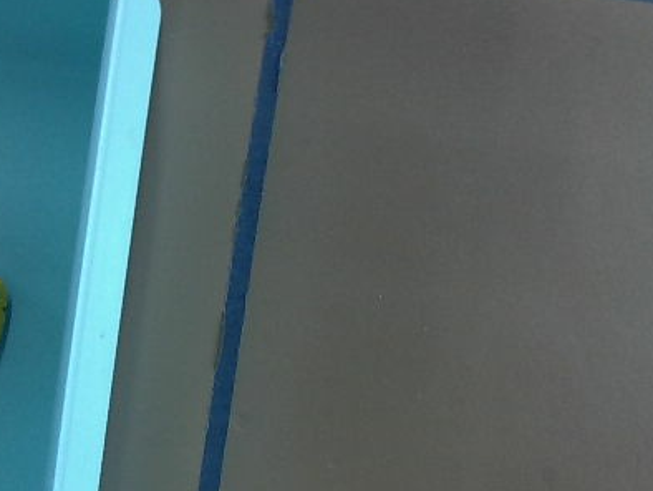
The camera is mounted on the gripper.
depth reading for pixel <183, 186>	36.9cm
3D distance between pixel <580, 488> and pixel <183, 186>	24.1cm
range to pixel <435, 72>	37.5cm
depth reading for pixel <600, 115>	37.7cm
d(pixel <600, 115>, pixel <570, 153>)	2.3cm
